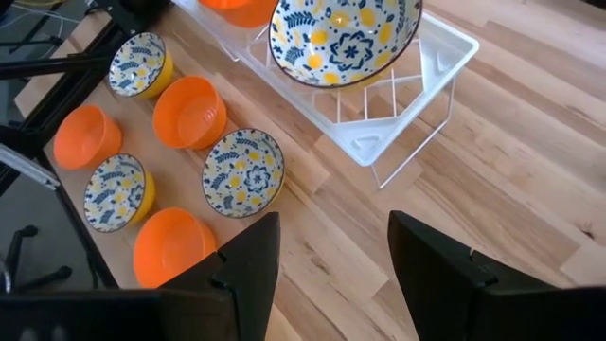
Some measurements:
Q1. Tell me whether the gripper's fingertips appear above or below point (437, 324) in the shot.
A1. above

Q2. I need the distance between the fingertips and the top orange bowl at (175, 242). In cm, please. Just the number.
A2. 42.4

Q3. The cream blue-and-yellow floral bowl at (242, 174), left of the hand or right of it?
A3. left

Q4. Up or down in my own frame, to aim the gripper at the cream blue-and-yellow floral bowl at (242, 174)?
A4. down

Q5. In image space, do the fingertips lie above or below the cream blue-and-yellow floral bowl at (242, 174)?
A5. below

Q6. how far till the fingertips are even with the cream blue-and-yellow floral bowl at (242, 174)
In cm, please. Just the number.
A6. 32.0

